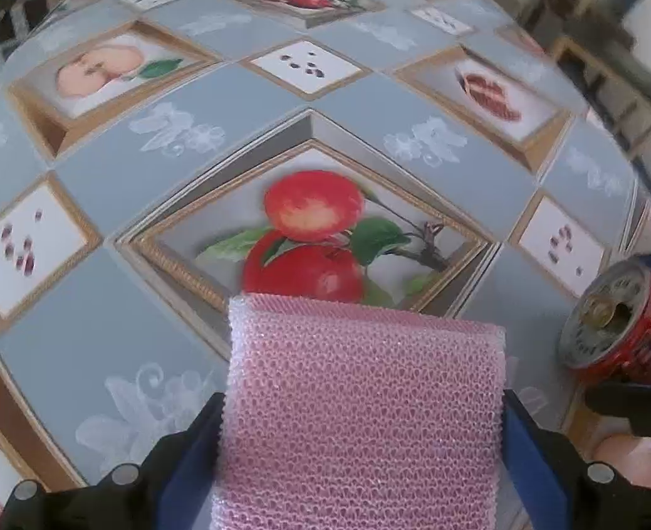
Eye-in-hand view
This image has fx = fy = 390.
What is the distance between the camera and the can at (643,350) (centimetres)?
approx. 10.9 centimetres
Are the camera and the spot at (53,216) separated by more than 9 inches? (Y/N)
N
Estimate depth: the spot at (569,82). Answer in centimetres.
approx. 32.9 centimetres
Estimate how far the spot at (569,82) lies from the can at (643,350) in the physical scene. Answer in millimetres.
approx. 355 millimetres
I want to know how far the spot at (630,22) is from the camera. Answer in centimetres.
approx. 111.2 centimetres
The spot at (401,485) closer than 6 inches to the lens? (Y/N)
Y
